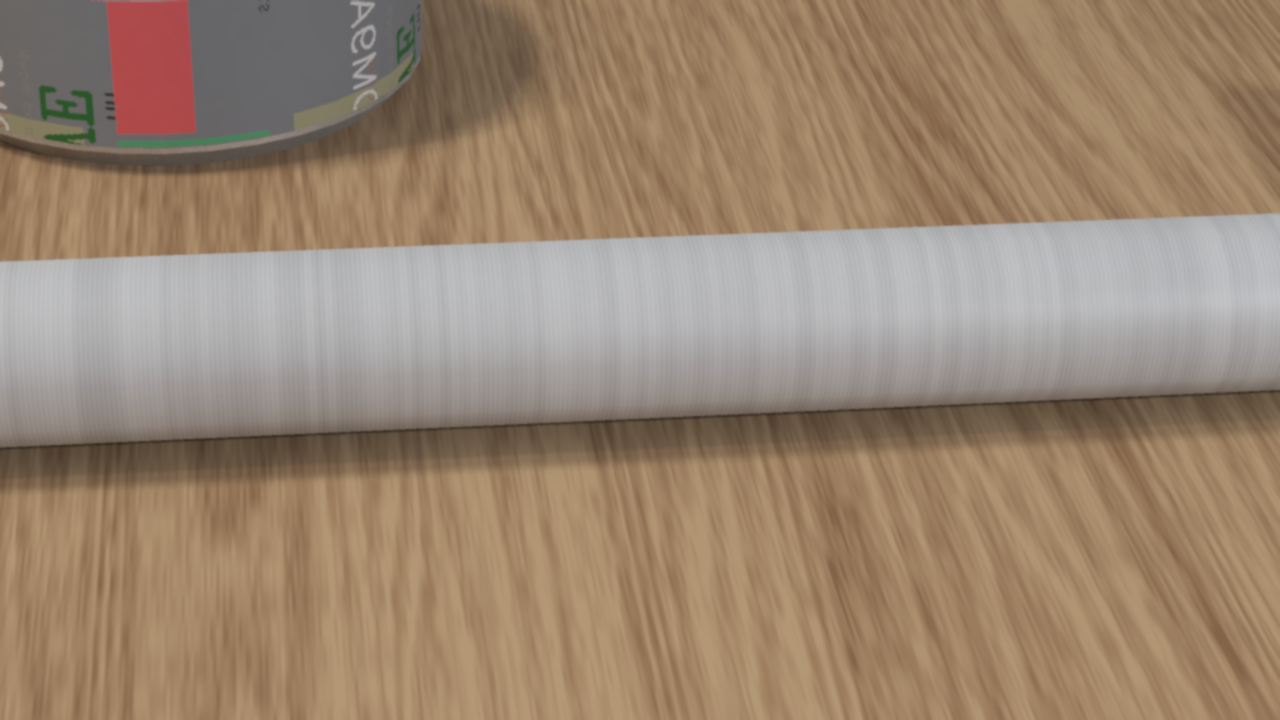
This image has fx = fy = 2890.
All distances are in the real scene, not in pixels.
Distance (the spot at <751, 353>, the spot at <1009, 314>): 0.035 metres
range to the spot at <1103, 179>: 0.468 metres
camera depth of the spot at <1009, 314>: 0.387 metres
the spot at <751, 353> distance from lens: 0.384 metres
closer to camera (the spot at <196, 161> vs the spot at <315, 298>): The spot at <315, 298>
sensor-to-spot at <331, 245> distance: 0.443 metres
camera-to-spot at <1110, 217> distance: 0.456 metres
